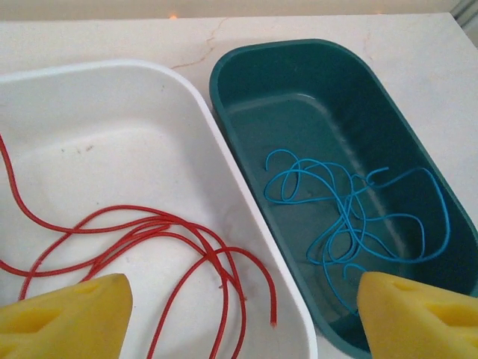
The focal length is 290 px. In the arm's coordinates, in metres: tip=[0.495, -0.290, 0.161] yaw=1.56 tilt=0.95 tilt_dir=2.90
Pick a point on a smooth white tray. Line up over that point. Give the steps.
Smooth white tray: at (112, 112)
Where the gripper would land: (188, 310)
Error right in the picture ≈ -0.073 m
Error up in the picture ≈ 0.141 m
Picture right, in the arm's axes = (cos(yaw), sin(yaw)) = (cos(1.56), sin(1.56)) = (0.011, 1.000)
Picture up, in the arm's axes = (-sin(yaw), cos(yaw)) = (-1.000, 0.011)
Move = error right × picture right + error up × picture up = -0.073 × (0.011, 1.000) + 0.141 × (-1.000, 0.011) = (-0.142, -0.071) m
Goal = tip + move = (0.495, -0.290) + (-0.142, -0.071) = (0.353, -0.361) m
Length of the move = √((-0.142)² + (-0.071)²) = 0.159 m
Lined up before the move (within 0.02 m)? 0.159 ≥ 0.02, so no
